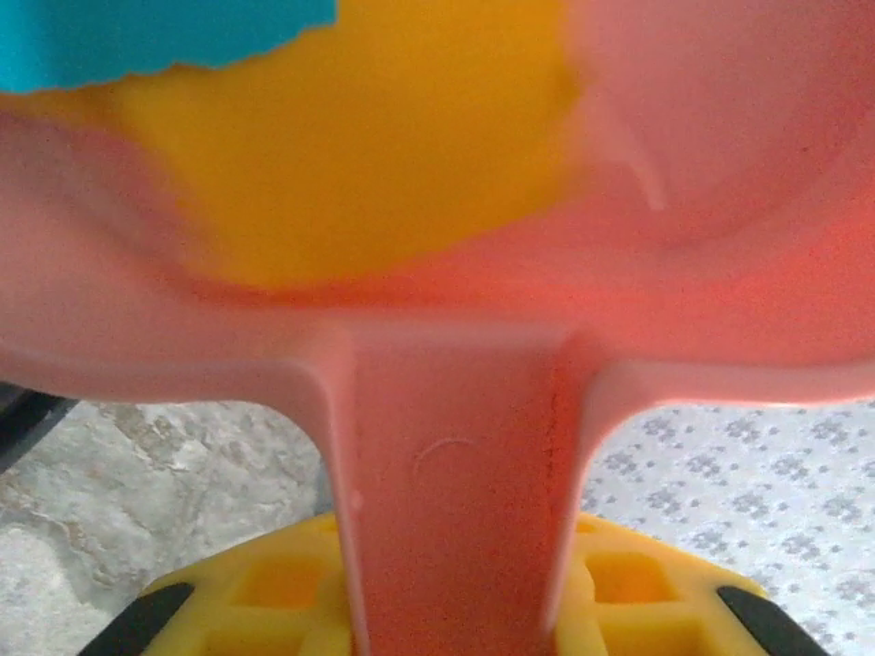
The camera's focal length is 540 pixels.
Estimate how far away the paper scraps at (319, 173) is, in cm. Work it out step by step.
Actual span ≈ 3.4 cm
Edges: (281, 46), (351, 279)
Span in the image = sqrt((351 - 281)^2 + (279 - 46)^2) = 243 px
Depth = focal length * actual span / span in the image = 540 * 3.4 / 243 = 7.6 cm
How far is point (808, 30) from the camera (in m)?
0.072
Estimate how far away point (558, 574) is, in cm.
5.9
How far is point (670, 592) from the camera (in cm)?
6.5
